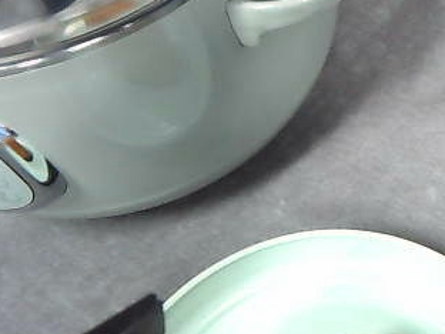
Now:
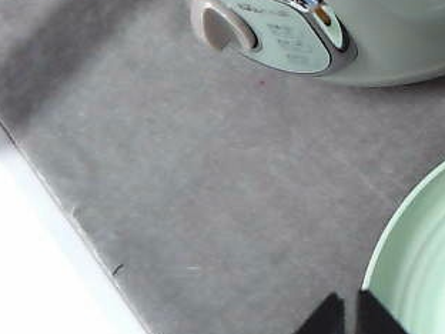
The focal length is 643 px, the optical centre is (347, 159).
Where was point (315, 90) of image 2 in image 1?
[31, 225]
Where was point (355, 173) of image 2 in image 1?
[80, 316]
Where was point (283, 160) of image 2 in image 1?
out of view
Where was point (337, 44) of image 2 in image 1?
[39, 178]
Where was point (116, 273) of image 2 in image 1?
out of view
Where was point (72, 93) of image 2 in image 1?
out of view
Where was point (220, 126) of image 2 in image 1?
out of view
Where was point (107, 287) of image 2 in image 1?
out of view
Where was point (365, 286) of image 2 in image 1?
out of view
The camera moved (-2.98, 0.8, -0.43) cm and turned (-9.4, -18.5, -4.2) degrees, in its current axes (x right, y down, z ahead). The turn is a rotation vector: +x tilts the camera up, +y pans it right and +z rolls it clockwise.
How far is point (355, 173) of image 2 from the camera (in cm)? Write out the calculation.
Same point in image 1: (80, 316)
Lens distortion: small
Without the rotation = (80, 316) rotated by (9.4, 18.5, 4.2) degrees = (299, 189)
Disparity in x = 299 − 355 = -56 px
Pixels from centre = 299 − 347 = -48 px
Depth = (focal length × move right − pixels from centre × move ahead) / disparity = (643 × (-2.98) − (-48) × (-0.43)) / (-56) = (-1916.14 − 20.64) / (-56) = -1936.78 / (-56) = 34.6 cm
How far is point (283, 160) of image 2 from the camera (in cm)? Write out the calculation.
Same point in image 1: out of view, so can't triangulate
Depth ≈ 37.3 cm
